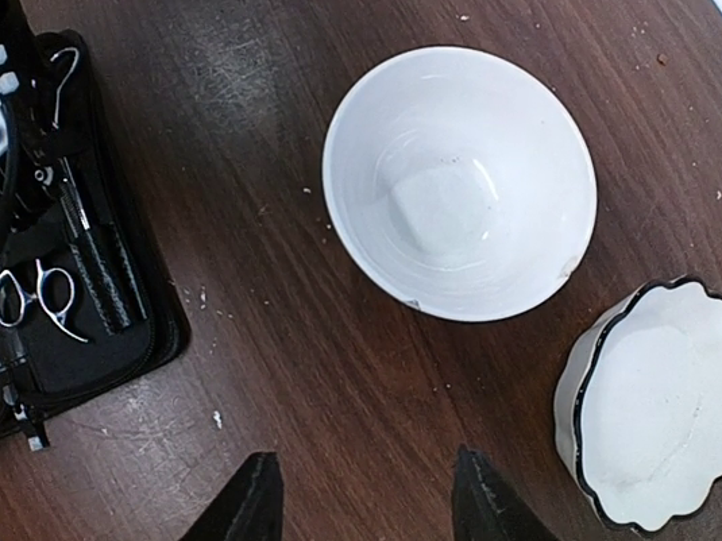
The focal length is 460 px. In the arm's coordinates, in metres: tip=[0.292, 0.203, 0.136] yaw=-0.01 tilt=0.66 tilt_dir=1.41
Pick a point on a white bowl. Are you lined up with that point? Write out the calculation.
White bowl: pixel (459, 184)
Where the gripper would land if it went straight down: (336, 401)
Error right in the picture: about 0.063 m
Error up in the picture: about 0.109 m
Picture right, in the arm's axes = (cos(yaw), sin(yaw)) = (cos(-0.01), sin(-0.01)) = (1.000, -0.010)
Picture up, in the arm's axes = (-sin(yaw), cos(yaw)) = (0.010, 1.000)
Move = error right * picture right + error up * picture up = 0.063 * (1.000, -0.010) + 0.109 * (0.010, 1.000) = (0.064, 0.108) m
New position = tip + move = (0.292, 0.203) + (0.064, 0.108) = (0.356, 0.311) m
Length of the move = sqrt(0.064^2 + 0.108^2) = 0.126 m
Lined up (within 0.02 m)? 0.126 >= 0.02, so no
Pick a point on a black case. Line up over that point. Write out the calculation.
Black case: pixel (7, 379)
Where the gripper would land if it went straight down: (336, 401)
Error right in the picture: about -0.181 m
Error up in the picture: about -0.001 m
Picture right, in the arm's axes = (cos(yaw), sin(yaw)) = (cos(-0.01), sin(-0.01)) = (1.000, -0.010)
Picture up, in the arm's axes = (-sin(yaw), cos(yaw)) = (0.010, 1.000)
Move = error right * picture right + error up * picture up = -0.181 * (1.000, -0.010) + (-0.001) * (0.010, 1.000) = (-0.181, 0.001) m
New position = tip + move = (0.292, 0.203) + (-0.181, 0.001) = (0.111, 0.204) m
Length of the move = sqrt((-0.181)^2 + 0.001^2) = 0.181 m
Lined up before moving (within 0.02 m)? 0.181 >= 0.02, so no
